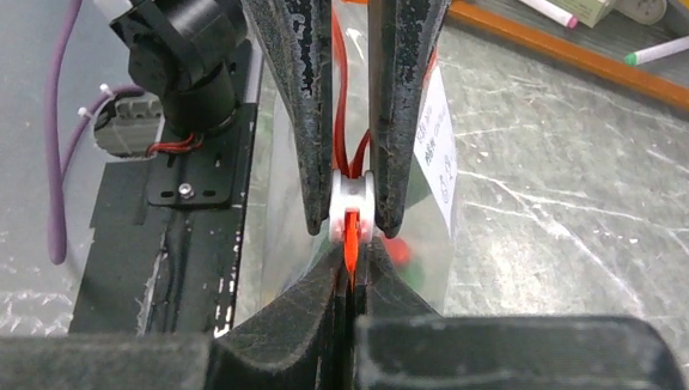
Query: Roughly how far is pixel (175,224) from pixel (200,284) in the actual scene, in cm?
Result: approximately 5.9 centimeters
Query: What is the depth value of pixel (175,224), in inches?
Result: approximately 17.2 inches
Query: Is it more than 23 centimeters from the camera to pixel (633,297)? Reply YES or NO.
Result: YES
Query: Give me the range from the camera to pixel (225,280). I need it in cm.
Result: approximately 41.1 centimeters
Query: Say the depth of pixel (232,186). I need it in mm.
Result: approximately 451 millimeters
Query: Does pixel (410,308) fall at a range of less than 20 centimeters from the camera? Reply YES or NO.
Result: YES
